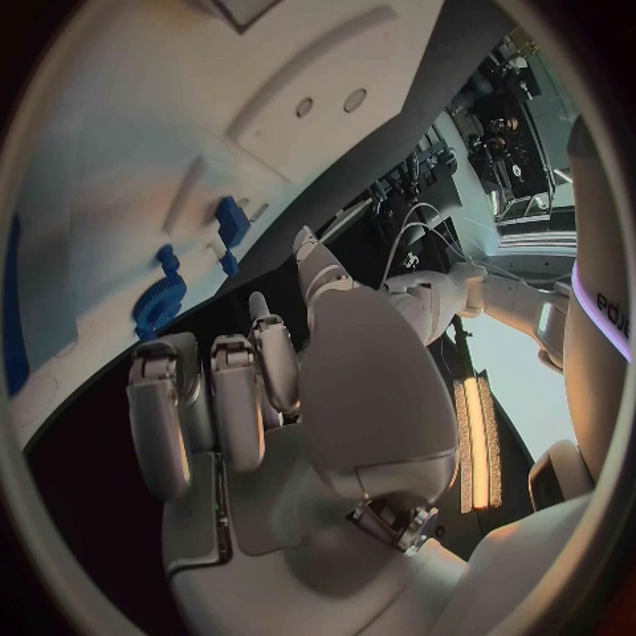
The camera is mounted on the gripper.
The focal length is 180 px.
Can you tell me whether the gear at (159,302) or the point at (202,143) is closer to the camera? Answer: point at (202,143)
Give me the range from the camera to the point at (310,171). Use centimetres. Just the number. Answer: 17.1
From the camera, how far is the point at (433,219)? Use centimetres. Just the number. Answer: 111.6
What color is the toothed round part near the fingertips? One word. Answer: Blue
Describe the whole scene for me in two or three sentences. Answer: A grey robot hand with jointed fingers fills the lower middle of a round fisheye view, next to a pale surface holding a few blue parts, including a toothed one. Behind it on the right are more pale robot parts, a glowing purple strip and a lit yellowish bar. Dark equipment and cables are visible toward the upper right.
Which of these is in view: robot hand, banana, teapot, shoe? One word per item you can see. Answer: Hand
